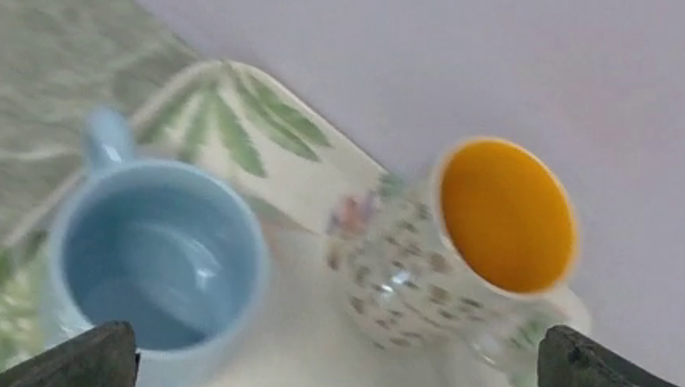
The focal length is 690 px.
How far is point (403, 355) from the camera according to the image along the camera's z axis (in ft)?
1.37

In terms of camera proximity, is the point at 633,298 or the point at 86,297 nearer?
the point at 86,297

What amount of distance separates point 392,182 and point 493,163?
0.329ft

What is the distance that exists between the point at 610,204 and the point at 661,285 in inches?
2.57

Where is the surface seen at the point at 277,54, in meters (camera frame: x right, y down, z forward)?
(-0.039, -0.085, 0.436)

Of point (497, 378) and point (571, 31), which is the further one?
point (497, 378)

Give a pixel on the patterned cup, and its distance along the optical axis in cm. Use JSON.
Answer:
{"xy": [454, 255], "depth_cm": 31.4}

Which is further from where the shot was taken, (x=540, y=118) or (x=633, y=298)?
(x=633, y=298)

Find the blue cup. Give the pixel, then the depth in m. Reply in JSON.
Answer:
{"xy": [155, 271], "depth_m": 0.377}

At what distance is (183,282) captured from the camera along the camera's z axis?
380mm

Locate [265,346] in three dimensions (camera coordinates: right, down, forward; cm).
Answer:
(-4.3, 8.7, 38.6)

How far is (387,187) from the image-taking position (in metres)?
0.45

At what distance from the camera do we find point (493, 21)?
1.128 feet

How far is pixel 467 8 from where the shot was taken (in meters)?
0.34

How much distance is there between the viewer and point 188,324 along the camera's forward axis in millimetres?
373

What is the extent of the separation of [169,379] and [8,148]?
0.16 m

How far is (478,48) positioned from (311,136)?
0.14 metres

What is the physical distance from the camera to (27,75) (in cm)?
40.0

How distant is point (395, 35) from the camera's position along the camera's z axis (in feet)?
1.25
